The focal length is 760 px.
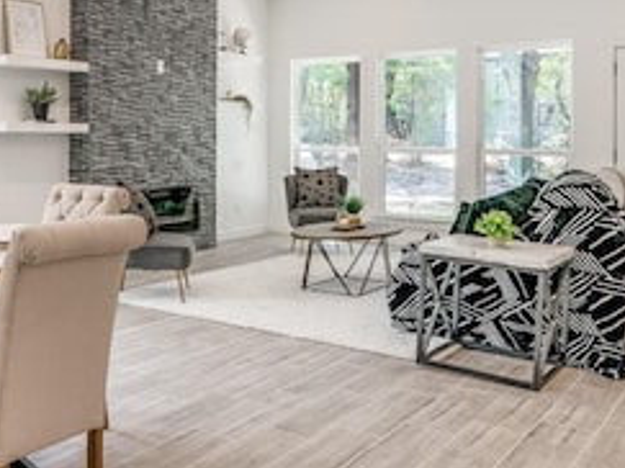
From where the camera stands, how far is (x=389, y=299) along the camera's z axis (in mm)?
4954

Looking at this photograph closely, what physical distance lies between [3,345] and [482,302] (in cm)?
315

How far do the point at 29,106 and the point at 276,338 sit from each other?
296 cm

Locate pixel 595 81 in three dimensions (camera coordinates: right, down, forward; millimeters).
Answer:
(2465, -1428, 7462)

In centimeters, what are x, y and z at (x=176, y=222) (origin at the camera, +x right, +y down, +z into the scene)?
(-133, -11, 724)

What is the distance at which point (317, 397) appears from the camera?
3630 millimetres

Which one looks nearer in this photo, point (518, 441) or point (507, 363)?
point (518, 441)

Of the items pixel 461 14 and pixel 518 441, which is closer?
pixel 518 441

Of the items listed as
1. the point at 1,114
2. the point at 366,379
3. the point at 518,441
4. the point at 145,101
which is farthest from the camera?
the point at 145,101

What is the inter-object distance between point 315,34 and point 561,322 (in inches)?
207

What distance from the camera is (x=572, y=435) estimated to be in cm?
342

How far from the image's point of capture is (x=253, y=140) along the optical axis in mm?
8869

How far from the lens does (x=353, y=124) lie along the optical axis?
342 inches

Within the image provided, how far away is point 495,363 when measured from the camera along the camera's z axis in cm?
433

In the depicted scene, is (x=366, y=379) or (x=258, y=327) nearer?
(x=366, y=379)

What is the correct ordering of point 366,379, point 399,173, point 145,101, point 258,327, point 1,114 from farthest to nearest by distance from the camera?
1. point 399,173
2. point 145,101
3. point 1,114
4. point 258,327
5. point 366,379

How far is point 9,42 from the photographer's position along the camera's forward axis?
553 cm

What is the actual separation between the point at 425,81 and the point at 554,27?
4.33 feet

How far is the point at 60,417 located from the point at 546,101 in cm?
661

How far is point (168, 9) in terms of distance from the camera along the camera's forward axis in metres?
7.07

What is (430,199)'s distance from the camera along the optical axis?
8.41m

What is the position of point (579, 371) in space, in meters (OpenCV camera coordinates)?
(1.26, 0.65, 4.28)

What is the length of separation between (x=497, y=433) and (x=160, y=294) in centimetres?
284
